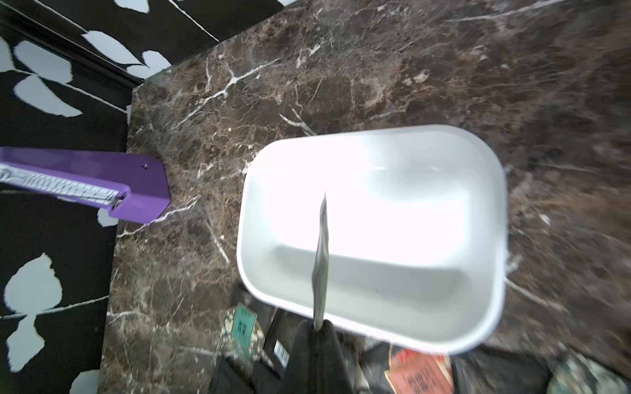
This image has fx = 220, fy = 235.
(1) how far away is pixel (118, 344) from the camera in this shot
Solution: It's 17.9 inches away.
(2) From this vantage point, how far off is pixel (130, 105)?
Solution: Looks like 22.5 inches.
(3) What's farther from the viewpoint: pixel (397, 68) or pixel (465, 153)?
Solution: Pixel (397, 68).
